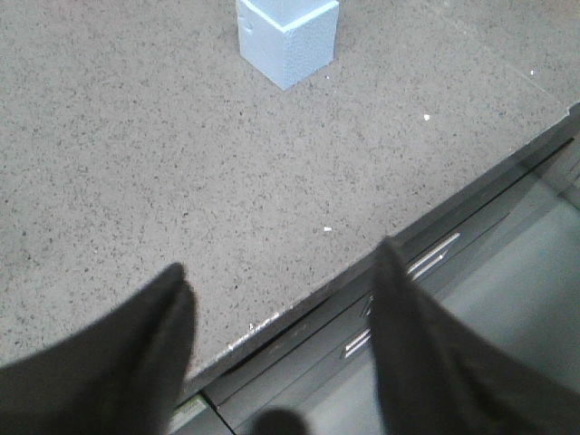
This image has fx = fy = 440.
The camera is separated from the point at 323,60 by 397 millimetres.
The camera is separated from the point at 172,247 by 306 millimetres.
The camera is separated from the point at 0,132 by 355 millimetres.
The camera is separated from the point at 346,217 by 322 millimetres.
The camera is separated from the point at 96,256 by 302 millimetres.
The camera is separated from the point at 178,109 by 373 millimetres.
